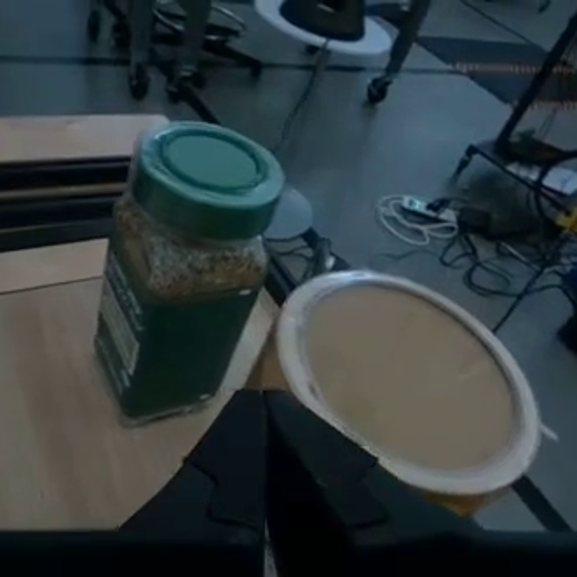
Prompt: the green-topped jar @ (196, 206), width
Tell me briefly.
Response: It measures about 52 millimetres.

